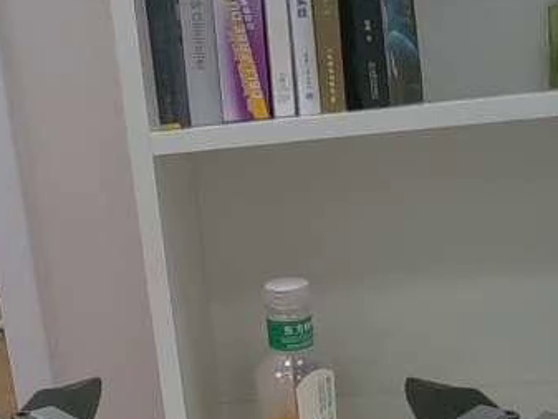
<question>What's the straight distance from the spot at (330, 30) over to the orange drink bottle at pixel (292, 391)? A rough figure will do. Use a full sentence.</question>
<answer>A string stretched from the spot at (330, 30) to the orange drink bottle at pixel (292, 391) would measure 298 mm.</answer>
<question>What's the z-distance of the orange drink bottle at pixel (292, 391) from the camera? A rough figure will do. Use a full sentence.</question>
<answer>From where the picture was taken, the orange drink bottle at pixel (292, 391) is about 549 mm away.</answer>
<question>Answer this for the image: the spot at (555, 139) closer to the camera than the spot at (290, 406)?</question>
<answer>no</answer>
